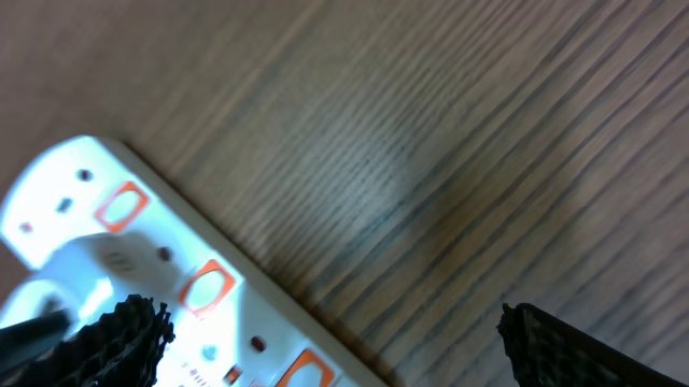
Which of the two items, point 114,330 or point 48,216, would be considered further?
point 48,216

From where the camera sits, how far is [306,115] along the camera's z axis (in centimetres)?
16.4

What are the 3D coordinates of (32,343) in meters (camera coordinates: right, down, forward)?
(-0.095, 0.047, 0.107)

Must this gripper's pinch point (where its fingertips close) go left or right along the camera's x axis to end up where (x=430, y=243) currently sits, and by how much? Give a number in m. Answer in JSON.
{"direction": "right", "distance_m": 0.039}

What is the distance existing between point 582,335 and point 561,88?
108mm

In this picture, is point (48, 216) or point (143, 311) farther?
point (48, 216)

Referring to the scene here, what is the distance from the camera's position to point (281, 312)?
0.146 metres

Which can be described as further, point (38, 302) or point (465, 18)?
point (465, 18)

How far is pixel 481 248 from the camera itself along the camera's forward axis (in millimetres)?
147

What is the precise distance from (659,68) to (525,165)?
61mm

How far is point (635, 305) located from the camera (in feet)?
0.442

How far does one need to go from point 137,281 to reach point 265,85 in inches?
4.01

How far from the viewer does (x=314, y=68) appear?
0.164m

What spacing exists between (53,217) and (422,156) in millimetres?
175

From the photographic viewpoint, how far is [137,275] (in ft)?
0.422

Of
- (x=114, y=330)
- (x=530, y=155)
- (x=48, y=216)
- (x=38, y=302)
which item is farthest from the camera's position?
(x=48, y=216)

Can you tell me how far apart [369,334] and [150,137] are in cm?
14.9

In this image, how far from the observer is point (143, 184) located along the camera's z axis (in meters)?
0.160

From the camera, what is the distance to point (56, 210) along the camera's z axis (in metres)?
0.164

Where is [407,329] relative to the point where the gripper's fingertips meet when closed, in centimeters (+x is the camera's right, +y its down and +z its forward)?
(2.9, 2.5, 5.7)

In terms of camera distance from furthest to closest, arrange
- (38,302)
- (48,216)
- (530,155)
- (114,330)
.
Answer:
(48,216) → (530,155) → (38,302) → (114,330)

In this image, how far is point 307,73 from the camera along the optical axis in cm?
16.5

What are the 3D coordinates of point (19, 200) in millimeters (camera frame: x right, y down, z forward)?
(-155, 4, 167)

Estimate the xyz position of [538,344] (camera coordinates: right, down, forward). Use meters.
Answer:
(0.047, 0.036, 0.082)

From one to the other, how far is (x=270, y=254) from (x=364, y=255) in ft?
0.147

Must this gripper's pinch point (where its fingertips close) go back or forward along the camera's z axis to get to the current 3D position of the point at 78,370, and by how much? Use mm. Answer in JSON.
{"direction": "back", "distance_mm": 33}

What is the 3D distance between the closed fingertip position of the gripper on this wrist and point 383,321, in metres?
0.066
